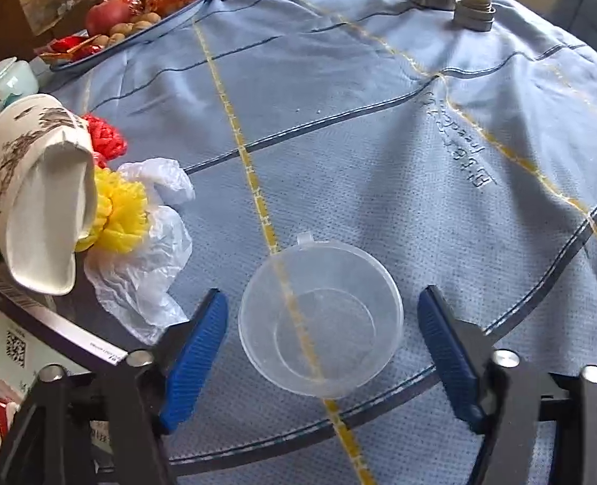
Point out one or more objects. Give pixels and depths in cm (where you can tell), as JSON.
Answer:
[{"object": "tipped porcelain bowl", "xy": [37, 197]}, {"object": "clear plastic container", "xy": [320, 320]}, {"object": "crumpled white plastic bag", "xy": [141, 261], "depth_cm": 14.0}, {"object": "blue tablecloth", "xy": [430, 144], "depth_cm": 18.3}, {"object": "yellow mesh ball", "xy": [123, 211]}, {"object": "white box", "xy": [24, 342]}]

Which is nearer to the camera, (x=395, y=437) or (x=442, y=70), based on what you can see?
(x=395, y=437)

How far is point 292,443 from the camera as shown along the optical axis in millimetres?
113

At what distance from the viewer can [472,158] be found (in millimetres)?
174

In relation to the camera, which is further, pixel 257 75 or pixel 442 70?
pixel 257 75

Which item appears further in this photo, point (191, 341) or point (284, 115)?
point (284, 115)

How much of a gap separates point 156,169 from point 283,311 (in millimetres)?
101

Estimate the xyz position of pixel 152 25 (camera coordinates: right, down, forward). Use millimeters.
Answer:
(-211, -292, 352)

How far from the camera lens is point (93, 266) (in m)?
0.142

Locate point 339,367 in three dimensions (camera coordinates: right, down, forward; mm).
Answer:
(16, 51, 126)

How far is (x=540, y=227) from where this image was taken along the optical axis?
138 millimetres

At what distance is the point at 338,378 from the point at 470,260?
8.2 centimetres

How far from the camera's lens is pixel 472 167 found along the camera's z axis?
0.558 ft

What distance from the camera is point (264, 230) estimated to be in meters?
0.169

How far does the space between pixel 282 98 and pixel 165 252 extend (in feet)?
0.496

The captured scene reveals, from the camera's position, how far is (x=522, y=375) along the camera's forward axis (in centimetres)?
6.3

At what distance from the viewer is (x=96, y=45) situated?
14.01 inches
